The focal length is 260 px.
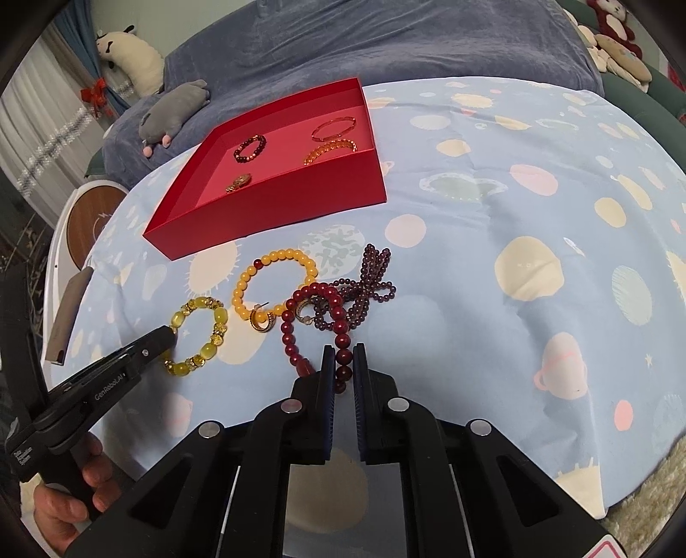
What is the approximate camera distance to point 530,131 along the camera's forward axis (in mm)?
208

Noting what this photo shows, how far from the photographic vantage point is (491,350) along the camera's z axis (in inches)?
4.75

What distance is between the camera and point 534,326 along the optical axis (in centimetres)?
11.4

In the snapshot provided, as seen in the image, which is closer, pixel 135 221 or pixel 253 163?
pixel 253 163

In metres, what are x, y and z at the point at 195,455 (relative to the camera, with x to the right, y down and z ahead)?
(-0.039, 0.044, 0.052)

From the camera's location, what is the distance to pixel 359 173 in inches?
6.91

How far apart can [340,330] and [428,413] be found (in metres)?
0.07

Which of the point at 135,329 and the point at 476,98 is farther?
the point at 476,98

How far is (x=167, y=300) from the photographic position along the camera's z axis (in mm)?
222

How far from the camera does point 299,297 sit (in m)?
0.17

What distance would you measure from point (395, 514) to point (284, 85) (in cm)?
106.9

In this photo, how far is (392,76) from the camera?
2.101 feet

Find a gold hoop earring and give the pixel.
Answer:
[263,320]

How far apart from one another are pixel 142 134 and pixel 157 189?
82.6cm

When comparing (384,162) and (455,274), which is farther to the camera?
(384,162)

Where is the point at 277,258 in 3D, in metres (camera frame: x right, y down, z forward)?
(-0.052, -0.024, 0.200)

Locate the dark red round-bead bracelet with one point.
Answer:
(332, 309)

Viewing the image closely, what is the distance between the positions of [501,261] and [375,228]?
0.09 m

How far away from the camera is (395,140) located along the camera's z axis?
0.25 meters
